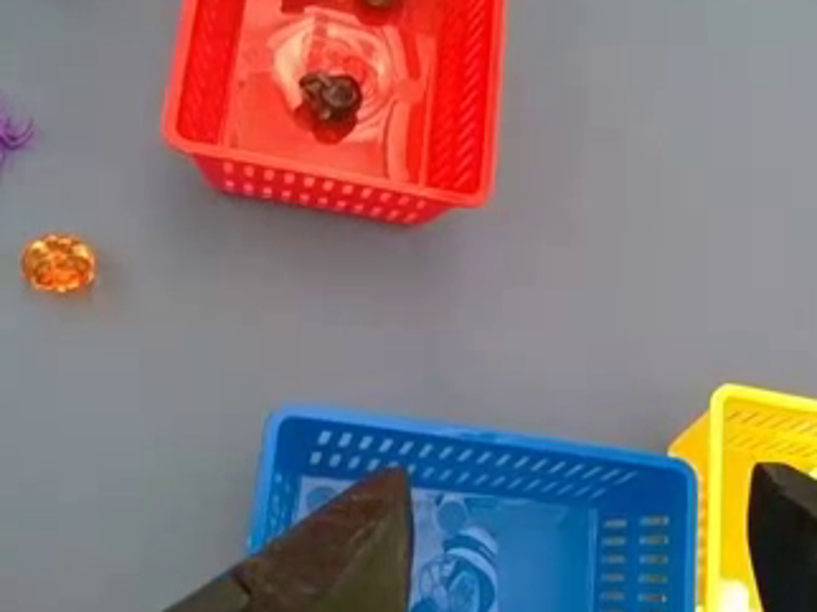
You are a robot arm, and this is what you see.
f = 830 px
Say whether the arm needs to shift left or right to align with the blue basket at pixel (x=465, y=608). left
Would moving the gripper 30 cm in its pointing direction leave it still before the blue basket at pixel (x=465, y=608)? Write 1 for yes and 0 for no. 0
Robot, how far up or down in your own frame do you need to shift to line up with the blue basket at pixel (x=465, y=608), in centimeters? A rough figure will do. 14 down
